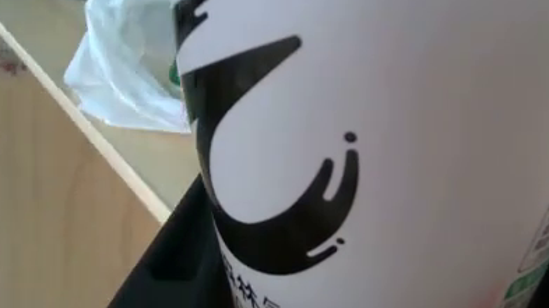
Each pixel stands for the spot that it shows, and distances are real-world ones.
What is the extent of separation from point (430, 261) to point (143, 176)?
0.369 m

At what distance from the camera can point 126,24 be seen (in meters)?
0.567

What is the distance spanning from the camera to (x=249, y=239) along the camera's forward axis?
0.069 metres

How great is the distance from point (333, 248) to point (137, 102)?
0.473 meters

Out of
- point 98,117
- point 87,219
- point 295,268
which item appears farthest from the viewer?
point 87,219

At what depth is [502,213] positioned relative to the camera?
0.057 meters

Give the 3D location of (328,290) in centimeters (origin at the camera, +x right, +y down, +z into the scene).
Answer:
(0.8, 2.0, 6.6)

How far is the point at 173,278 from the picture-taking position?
0.083 metres

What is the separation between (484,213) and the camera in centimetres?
5.6

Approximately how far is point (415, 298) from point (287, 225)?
0.070 feet

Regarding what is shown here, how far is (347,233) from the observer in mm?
60

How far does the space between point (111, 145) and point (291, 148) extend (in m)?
0.417

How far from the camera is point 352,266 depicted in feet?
0.205

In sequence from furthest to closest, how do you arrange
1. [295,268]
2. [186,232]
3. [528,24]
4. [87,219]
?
[87,219], [186,232], [295,268], [528,24]

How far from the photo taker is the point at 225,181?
0.221ft

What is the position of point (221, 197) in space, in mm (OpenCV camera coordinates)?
(-8, 6, 70)

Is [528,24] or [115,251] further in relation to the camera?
[115,251]

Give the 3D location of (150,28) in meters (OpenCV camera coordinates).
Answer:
(-0.151, -0.156, 0.590)

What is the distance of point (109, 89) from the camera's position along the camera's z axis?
1.704 ft

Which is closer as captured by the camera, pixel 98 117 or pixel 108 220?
pixel 98 117

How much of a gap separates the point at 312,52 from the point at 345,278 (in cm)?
3.2

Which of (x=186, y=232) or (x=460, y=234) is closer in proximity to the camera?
(x=460, y=234)

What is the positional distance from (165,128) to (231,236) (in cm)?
42.5
